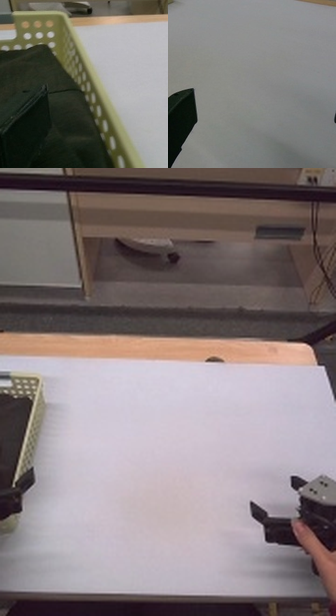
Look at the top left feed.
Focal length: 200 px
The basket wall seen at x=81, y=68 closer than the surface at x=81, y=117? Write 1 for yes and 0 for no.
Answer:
0
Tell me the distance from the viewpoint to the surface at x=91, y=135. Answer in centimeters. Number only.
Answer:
13.0
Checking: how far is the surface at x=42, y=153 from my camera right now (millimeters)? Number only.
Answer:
100
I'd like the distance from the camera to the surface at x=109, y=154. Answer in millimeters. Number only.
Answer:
144
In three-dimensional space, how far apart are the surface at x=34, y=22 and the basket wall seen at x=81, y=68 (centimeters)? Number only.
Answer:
11.6
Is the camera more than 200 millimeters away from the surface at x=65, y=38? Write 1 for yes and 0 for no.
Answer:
1
